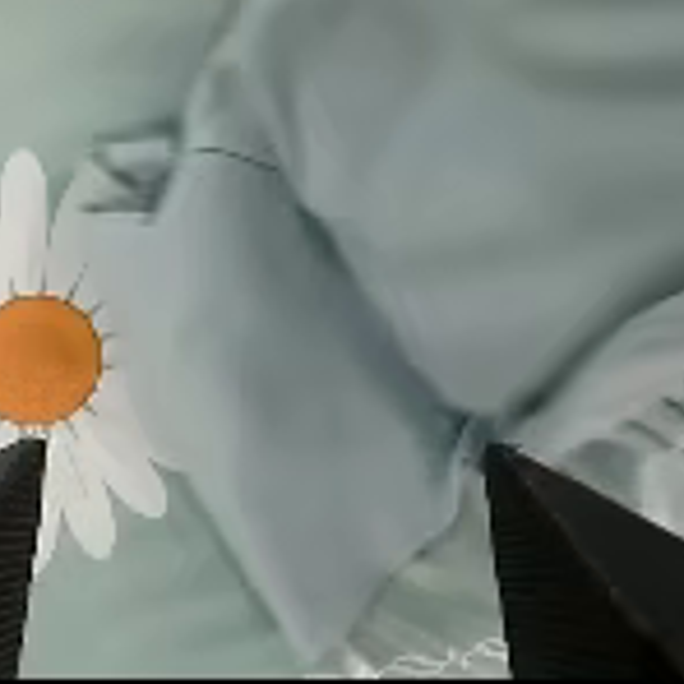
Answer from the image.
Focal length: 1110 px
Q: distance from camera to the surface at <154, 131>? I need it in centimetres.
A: The surface at <154, 131> lies at roughly 32.6 centimetres from the camera.
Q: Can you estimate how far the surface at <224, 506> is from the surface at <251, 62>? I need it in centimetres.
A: Taking depth into account, the surface at <251, 62> and the surface at <224, 506> are 13.7 centimetres apart.
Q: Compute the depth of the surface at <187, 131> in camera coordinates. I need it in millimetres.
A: In this image, the depth of the surface at <187, 131> is roughly 331 millimetres.
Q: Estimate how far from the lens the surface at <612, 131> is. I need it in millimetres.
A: Looking through the camera, the surface at <612, 131> is about 399 millimetres away.
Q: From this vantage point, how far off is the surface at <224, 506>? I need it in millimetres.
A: The depth of the surface at <224, 506> is 343 millimetres.
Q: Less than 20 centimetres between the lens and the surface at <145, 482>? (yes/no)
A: no
